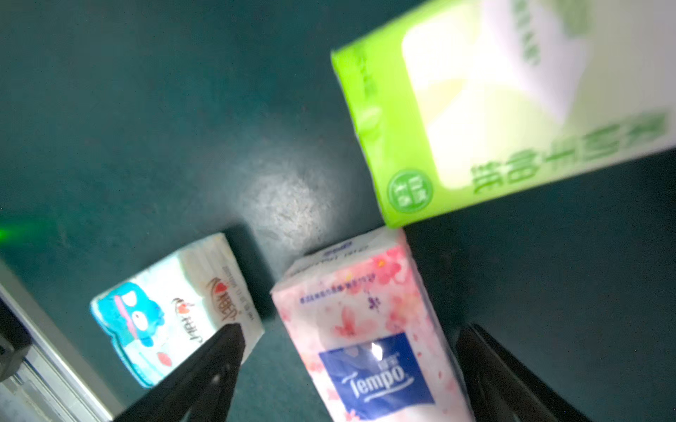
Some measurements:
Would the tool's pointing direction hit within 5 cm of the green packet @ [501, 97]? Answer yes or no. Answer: No
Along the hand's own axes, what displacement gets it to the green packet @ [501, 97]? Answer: Right: 3.7 cm, up: 8.4 cm, forward: 0.6 cm
